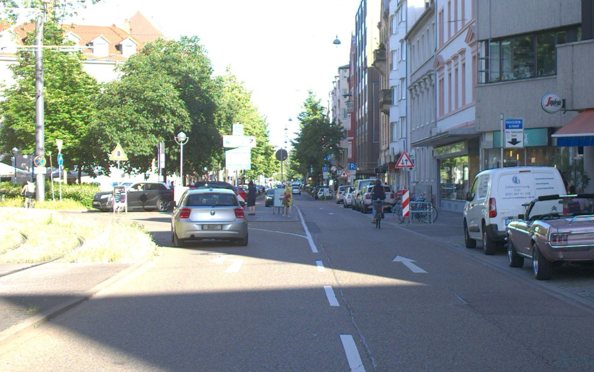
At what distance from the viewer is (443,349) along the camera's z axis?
11714 mm

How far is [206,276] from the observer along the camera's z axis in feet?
66.8

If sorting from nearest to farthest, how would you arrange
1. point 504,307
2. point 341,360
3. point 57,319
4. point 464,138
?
point 341,360 < point 57,319 < point 504,307 < point 464,138

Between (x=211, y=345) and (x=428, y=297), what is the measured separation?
591 cm

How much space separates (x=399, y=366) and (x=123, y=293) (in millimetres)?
7409

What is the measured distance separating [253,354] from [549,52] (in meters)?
42.8

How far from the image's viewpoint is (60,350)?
11397 mm

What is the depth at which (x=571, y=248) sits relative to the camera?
19286 mm

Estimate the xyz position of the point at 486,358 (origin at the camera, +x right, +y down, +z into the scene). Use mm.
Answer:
(1688, 1521, 11223)

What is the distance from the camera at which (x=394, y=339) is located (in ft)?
40.9

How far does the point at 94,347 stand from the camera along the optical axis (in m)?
11.6

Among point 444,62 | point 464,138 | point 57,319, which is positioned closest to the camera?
point 57,319

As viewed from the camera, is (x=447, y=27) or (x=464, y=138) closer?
(x=464, y=138)

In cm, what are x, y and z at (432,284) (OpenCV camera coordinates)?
(203, 146, 1894)

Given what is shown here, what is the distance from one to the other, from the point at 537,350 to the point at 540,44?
4434cm

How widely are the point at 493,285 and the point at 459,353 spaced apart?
25.2ft

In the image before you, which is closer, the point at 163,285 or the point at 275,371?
the point at 275,371

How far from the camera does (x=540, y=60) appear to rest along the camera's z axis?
54.8 m

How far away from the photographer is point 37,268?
838 inches

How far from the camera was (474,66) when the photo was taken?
6241cm

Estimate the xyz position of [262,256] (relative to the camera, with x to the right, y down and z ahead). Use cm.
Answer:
(-69, 141, 2562)

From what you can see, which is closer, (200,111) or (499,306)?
(499,306)

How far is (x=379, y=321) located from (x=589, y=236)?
651 centimetres
